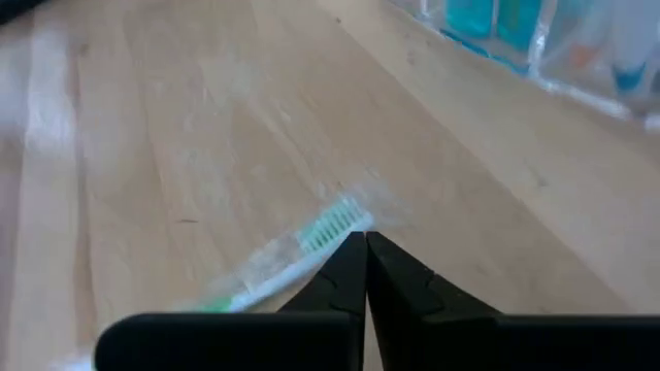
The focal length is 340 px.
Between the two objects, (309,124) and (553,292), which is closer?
(553,292)

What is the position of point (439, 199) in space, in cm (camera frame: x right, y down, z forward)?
(4.5, 0.5, 13.7)

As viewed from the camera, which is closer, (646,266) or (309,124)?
(646,266)

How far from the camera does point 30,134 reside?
0.838ft

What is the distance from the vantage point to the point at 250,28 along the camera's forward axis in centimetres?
24.1

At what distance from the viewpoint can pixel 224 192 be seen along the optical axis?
0.564 feet

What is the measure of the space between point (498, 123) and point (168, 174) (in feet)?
0.573

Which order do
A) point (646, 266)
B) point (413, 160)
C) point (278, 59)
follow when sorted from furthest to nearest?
point (278, 59), point (413, 160), point (646, 266)

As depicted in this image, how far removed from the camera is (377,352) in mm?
116

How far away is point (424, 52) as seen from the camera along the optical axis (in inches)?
7.10

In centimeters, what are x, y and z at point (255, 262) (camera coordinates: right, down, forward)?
(-3.4, 3.3, 14.7)

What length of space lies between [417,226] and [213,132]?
0.429 feet

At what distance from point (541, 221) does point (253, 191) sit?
4.96 inches

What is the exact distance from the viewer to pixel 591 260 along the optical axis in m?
0.112

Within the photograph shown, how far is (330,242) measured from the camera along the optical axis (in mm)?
142

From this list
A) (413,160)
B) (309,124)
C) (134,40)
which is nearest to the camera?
(413,160)

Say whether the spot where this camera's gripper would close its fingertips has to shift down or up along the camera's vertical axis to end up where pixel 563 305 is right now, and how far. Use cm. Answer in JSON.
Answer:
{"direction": "down", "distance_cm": 2.0}

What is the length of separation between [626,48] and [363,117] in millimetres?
111

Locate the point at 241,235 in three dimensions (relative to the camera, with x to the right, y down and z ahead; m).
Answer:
(-0.042, 0.023, 0.156)

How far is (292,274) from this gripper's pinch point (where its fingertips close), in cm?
4.4

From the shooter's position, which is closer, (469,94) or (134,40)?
(469,94)

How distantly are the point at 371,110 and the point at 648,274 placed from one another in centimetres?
12.4

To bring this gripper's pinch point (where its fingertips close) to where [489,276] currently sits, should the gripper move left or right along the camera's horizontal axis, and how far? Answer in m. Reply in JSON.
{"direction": "right", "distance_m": 0.046}

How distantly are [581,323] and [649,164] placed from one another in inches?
5.04

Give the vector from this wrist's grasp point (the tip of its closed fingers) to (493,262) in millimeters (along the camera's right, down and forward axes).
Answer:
(48, 9, 11)

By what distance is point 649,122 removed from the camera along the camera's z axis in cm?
12.8

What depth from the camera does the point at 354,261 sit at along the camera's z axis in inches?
3.18
